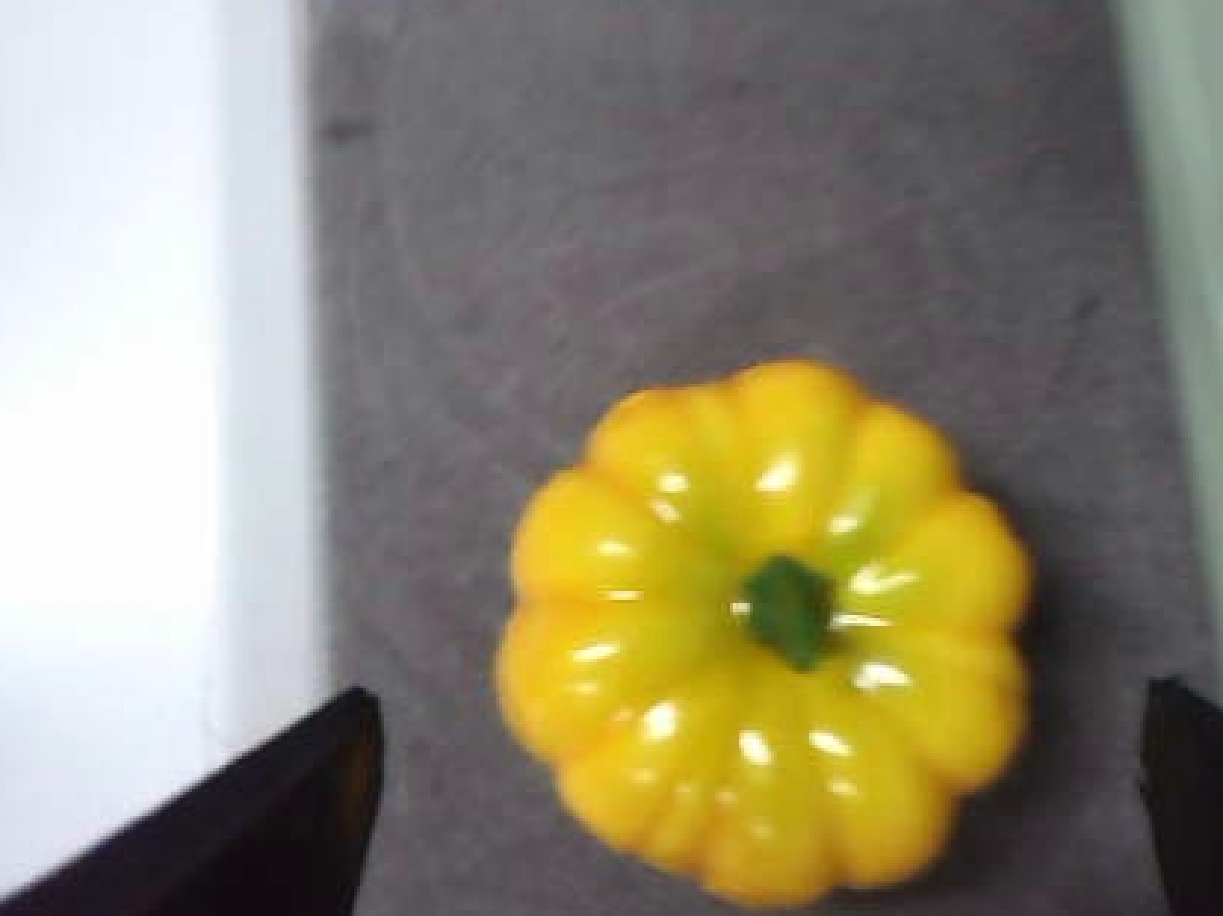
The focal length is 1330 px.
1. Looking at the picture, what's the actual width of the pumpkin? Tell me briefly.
About 8 centimetres, judging by the image.
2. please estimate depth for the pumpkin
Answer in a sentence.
It's about 18 centimetres away.
